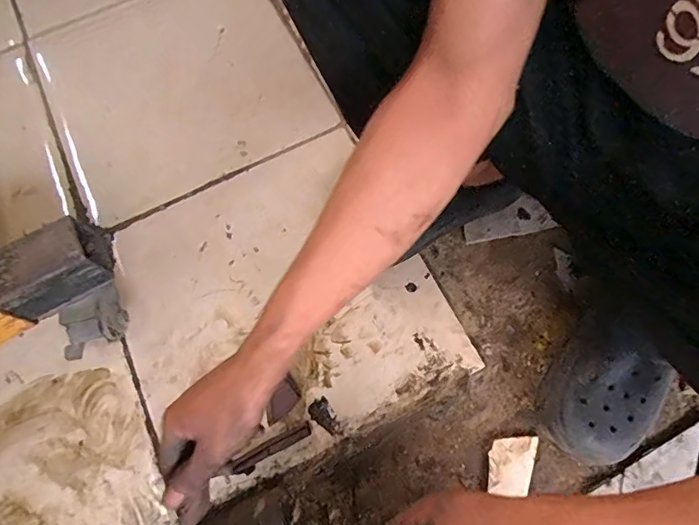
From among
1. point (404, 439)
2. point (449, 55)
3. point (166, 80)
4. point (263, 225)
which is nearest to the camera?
point (449, 55)

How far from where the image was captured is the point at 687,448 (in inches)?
20.31

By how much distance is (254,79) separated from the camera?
0.74 meters

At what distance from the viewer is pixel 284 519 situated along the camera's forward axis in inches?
19.59

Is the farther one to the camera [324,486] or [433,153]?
[324,486]

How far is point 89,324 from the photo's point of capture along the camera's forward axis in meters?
0.54

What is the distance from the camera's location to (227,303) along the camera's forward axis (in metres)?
0.61

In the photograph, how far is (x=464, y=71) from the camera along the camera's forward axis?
0.966ft

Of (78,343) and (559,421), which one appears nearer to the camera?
(559,421)

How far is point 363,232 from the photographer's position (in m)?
0.33

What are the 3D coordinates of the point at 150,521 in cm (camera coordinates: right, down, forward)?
(-22.8, 29.7, 52.8)

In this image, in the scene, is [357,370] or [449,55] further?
[357,370]

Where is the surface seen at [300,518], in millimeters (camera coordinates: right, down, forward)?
(-53, 278, 501)

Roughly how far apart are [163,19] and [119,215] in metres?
0.34

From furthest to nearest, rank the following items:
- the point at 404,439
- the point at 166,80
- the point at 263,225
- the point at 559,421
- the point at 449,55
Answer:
1. the point at 166,80
2. the point at 263,225
3. the point at 404,439
4. the point at 559,421
5. the point at 449,55

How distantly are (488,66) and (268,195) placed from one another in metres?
0.41

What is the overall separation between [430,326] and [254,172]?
0.33 meters

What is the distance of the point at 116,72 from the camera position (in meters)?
0.72

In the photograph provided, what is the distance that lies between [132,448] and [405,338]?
357 millimetres

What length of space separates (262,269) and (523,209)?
0.36 metres

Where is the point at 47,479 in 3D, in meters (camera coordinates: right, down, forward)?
(-0.357, 0.257, 0.545)

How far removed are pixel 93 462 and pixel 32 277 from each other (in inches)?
9.67

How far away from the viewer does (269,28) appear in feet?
2.56
